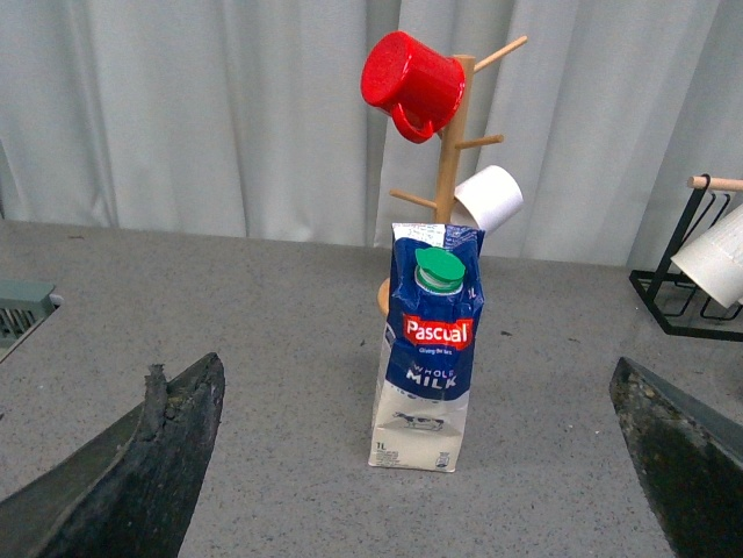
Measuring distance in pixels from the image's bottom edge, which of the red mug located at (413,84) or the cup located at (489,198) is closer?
The cup.
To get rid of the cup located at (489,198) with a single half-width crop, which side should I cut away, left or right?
Right.
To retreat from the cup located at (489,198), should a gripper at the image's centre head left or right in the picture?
Left.
